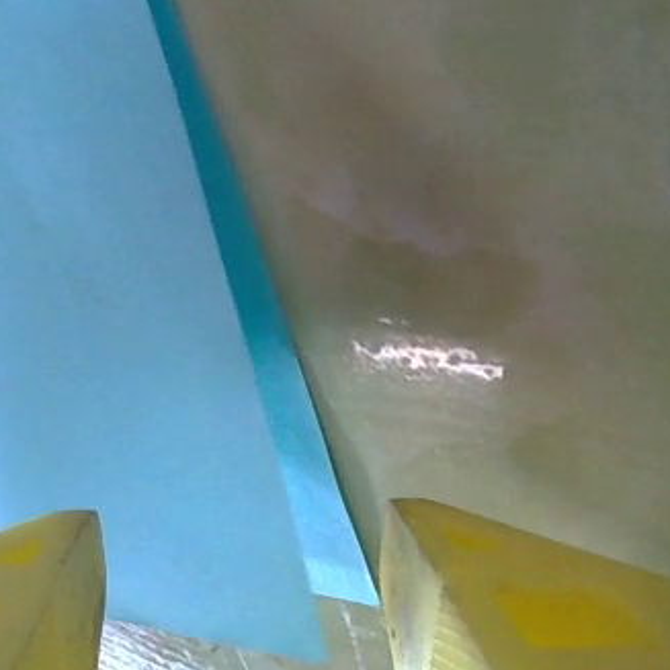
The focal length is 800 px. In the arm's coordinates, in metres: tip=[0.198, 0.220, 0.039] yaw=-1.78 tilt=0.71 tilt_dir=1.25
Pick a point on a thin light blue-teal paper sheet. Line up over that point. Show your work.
Thin light blue-teal paper sheet: at (42, 146)
Spot straight below the gripper: (370, 427)
Offset right in the image ≈ -0.065 m
Offset up in the image ≈ 0.032 m
Image right, in the arm's axes = (cos(yaw), sin(yaw)) = (cos(-1.78), sin(-1.78)) = (-0.208, -0.978)
Image up, in the arm's axes = (-sin(yaw), cos(yaw)) = (0.978, -0.208)
Move = offset right · image right + offset up · image up = -0.065 · (-0.208, -0.978) + 0.032 · (0.978, -0.208) = (0.045, 0.057) m
Target = tip + move = (0.198, 0.220) + (0.045, 0.057) = (0.243, 0.277) m
Length of the move = √(0.045² + 0.057²) = 0.073 m
Already lined up (within 0.02 m)? 0.073 ≥ 0.02, so no
